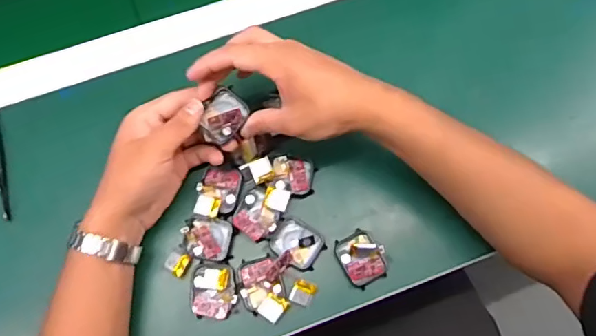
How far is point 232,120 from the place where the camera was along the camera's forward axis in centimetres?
43.2

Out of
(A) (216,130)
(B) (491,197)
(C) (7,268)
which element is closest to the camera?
(B) (491,197)

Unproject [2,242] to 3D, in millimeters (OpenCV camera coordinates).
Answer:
(-283, 71, 486)

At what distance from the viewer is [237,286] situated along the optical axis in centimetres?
44.2

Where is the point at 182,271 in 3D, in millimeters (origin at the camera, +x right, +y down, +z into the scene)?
(-102, 91, 448)

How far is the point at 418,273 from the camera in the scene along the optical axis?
45.7cm

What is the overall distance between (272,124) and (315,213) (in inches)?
3.83

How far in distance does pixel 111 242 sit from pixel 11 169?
0.17 meters

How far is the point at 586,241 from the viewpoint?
0.38 metres

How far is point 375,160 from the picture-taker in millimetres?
482

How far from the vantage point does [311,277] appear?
1.500 ft

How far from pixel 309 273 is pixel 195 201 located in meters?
0.12

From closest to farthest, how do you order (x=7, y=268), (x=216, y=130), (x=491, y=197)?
(x=491, y=197) → (x=216, y=130) → (x=7, y=268)

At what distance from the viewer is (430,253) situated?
46.0cm

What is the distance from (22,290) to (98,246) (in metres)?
0.15

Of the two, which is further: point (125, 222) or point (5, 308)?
point (5, 308)

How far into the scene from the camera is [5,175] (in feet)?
1.56

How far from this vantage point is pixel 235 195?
0.47m

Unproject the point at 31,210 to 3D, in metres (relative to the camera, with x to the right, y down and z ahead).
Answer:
(-0.268, 0.043, 0.511)

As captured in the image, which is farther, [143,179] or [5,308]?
[5,308]

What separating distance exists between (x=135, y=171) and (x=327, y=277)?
0.626ft

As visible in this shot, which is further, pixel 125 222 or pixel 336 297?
pixel 336 297
